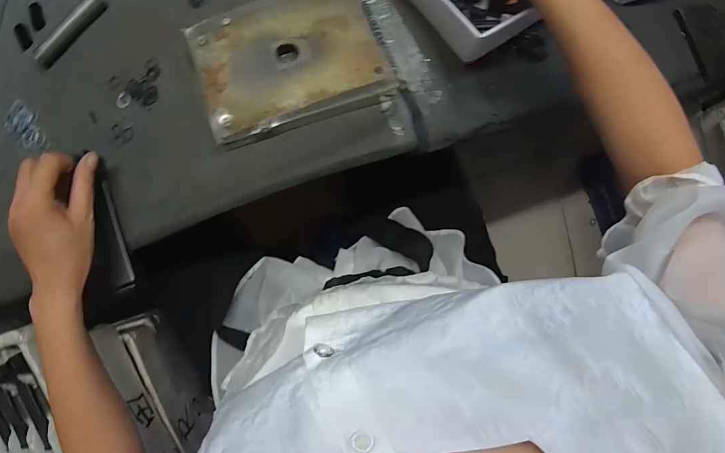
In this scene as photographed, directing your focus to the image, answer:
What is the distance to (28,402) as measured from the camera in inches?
13.87

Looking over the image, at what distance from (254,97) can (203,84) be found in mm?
48

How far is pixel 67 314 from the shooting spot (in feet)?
0.81

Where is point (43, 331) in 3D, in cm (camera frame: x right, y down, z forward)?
(-24.2, 8.3, 24.2)

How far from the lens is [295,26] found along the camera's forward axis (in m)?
0.32

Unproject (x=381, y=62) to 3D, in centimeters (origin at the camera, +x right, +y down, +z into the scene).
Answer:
(1.9, -13.7, 33.0)

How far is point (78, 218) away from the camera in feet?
0.85

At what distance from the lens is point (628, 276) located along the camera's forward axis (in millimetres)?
190

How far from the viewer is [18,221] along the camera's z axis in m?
0.23

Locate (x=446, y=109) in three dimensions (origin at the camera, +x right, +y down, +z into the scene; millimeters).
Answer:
(72, -97, 335)

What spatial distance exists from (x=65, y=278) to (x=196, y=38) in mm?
229

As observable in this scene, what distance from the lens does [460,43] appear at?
345 millimetres

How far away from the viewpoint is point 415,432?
0.659ft

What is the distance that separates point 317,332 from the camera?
0.867ft

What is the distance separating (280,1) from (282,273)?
0.29m

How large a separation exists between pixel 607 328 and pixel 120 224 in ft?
1.21
